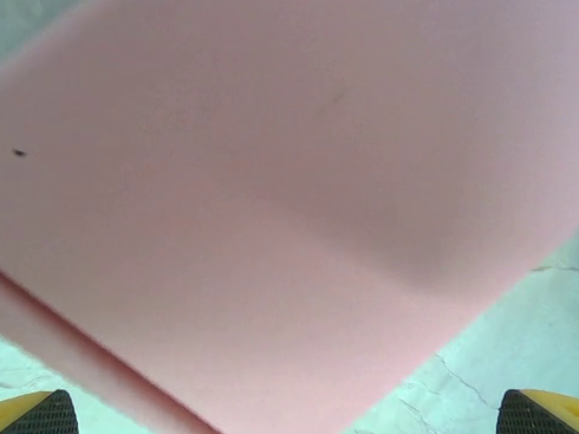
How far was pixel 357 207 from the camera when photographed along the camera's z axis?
9.9cm

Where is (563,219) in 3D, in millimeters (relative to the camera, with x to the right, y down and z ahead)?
(71, 1, 120)

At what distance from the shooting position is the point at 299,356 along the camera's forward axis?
0.341ft

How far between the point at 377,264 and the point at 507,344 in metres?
0.140

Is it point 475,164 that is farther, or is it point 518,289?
point 518,289

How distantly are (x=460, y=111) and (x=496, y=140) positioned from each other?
0.013m

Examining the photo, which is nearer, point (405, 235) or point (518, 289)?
point (405, 235)

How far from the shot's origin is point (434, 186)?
10.4 centimetres

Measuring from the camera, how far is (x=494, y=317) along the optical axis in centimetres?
19.6

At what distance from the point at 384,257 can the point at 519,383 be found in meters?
0.170

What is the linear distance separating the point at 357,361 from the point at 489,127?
62mm

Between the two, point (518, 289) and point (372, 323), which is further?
point (518, 289)

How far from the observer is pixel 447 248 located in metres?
0.110

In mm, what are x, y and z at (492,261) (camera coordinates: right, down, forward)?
(51, 11, 116)

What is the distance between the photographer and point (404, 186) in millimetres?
102

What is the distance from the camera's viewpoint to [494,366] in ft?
0.693

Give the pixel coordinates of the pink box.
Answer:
(300,190)

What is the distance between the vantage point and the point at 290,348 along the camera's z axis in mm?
103
